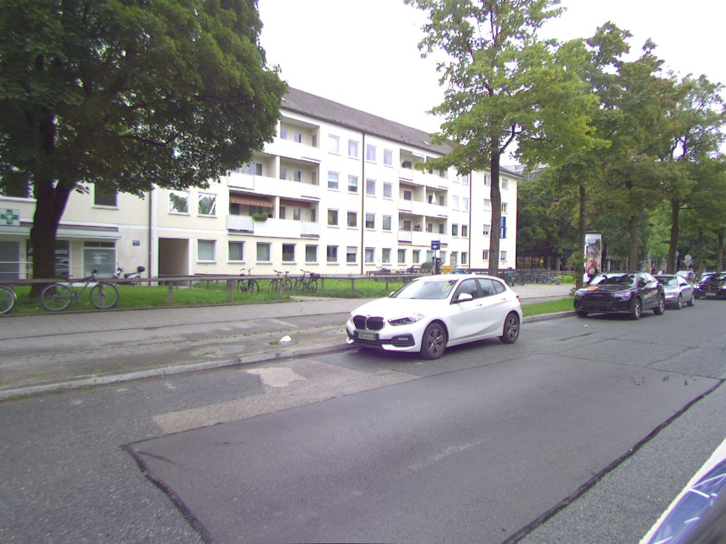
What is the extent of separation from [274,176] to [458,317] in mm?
27002

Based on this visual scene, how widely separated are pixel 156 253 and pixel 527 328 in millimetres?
22622

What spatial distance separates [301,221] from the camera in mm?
34418

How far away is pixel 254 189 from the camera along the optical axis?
103 feet

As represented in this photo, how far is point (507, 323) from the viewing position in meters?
9.57

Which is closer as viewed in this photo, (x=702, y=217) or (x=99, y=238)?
(x=99, y=238)

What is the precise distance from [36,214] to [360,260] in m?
28.5

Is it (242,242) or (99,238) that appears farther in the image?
(242,242)

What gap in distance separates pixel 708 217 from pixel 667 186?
8.83m

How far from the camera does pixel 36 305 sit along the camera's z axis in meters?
10.9

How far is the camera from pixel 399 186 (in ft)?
139

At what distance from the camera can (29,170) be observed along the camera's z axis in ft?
32.0

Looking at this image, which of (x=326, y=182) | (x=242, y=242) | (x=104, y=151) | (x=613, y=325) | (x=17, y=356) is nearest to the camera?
(x=17, y=356)

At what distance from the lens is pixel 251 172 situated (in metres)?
33.3

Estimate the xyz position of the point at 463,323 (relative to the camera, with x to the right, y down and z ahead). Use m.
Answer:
(1.86, 0.91, 8.46)

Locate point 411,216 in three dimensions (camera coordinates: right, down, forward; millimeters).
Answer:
(4884, -5454, 45850)

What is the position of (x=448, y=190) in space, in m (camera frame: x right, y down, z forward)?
(9.04, -8.37, 48.16)

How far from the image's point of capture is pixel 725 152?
25784mm

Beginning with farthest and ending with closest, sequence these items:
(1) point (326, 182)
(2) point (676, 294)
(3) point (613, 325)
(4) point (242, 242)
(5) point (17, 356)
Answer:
(1) point (326, 182)
(4) point (242, 242)
(2) point (676, 294)
(3) point (613, 325)
(5) point (17, 356)

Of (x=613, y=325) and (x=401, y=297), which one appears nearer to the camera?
(x=401, y=297)

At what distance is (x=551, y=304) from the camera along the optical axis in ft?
58.0

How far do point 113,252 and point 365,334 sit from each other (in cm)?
2251

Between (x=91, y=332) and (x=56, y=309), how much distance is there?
3309mm
